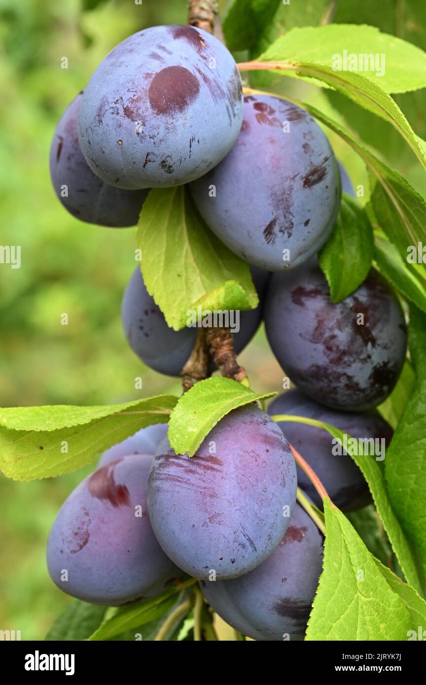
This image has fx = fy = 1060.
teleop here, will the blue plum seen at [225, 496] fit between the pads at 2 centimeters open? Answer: No
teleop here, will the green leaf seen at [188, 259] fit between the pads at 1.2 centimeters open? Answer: No
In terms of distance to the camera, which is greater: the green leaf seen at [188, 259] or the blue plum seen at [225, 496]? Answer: The green leaf
